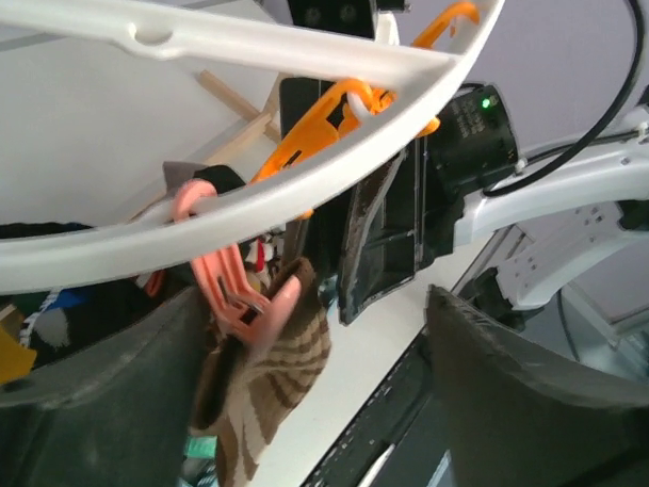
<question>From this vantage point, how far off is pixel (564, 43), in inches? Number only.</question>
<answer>28.2</answer>
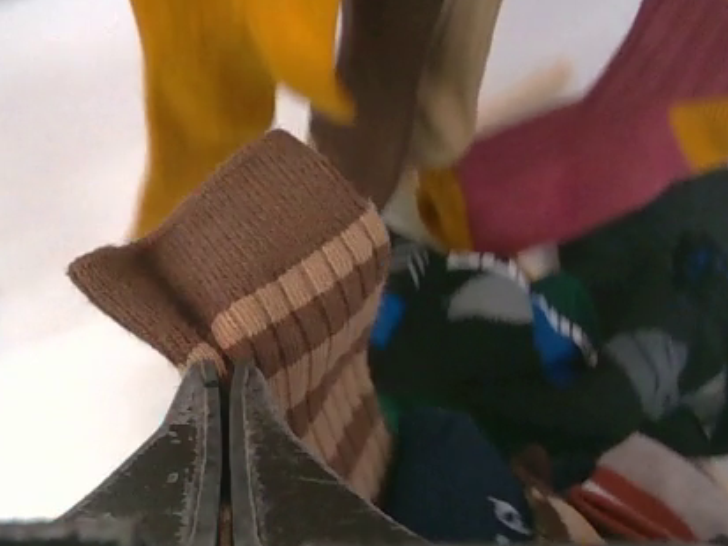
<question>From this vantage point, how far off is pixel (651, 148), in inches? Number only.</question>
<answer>14.4</answer>
